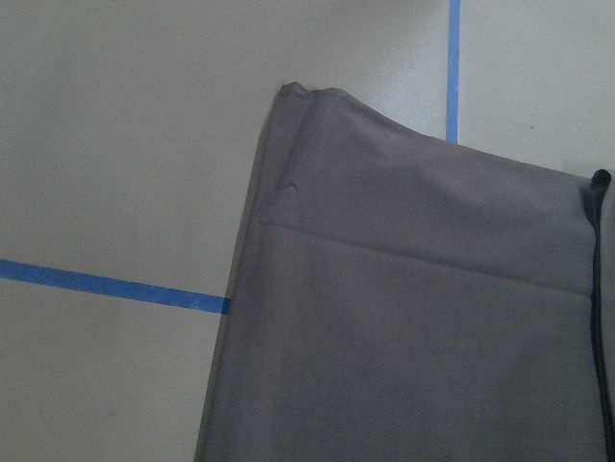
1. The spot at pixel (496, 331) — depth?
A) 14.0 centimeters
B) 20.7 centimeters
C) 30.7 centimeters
C
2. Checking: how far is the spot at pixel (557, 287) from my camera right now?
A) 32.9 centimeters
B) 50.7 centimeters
A
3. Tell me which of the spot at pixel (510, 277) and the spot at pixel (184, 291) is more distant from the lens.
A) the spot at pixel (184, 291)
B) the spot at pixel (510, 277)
B
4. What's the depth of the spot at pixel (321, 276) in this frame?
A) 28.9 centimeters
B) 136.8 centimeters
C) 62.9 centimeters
A
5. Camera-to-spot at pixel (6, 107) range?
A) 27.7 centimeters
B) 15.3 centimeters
A
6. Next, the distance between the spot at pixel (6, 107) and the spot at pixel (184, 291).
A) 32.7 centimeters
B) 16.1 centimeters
B
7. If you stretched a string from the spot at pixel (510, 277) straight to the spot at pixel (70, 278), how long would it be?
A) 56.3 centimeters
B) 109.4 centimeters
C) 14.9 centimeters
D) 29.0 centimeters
D
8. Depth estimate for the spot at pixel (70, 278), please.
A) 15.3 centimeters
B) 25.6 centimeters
B
